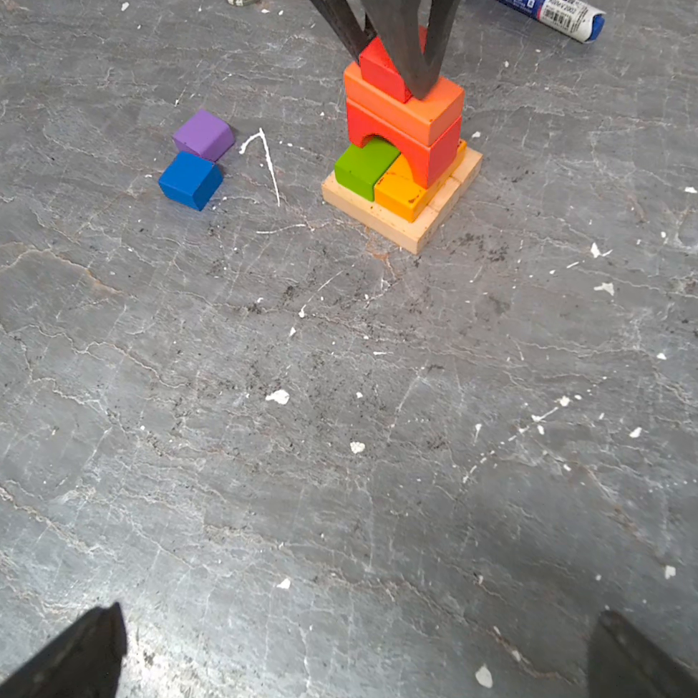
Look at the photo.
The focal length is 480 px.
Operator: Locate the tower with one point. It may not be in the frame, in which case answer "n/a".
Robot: 401,142
